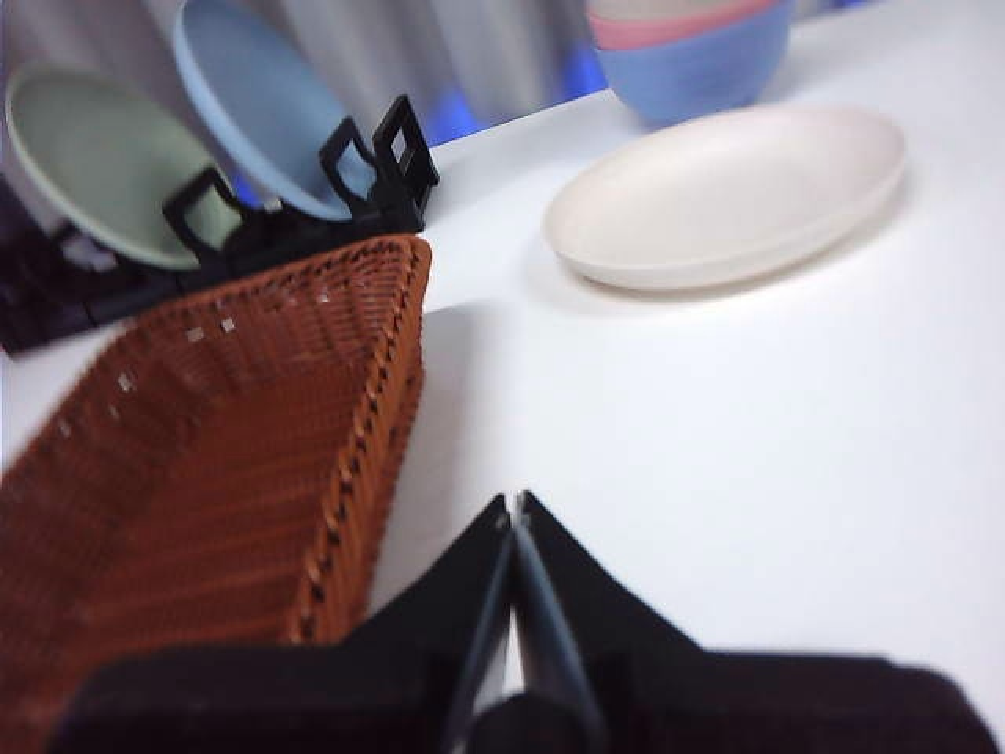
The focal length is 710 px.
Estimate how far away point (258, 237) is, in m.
0.643
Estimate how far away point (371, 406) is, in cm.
27.5
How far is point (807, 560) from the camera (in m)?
0.227
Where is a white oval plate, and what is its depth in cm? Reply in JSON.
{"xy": [730, 192], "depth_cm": 44.4}
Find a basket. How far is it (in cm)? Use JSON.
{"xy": [204, 456], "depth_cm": 39.3}
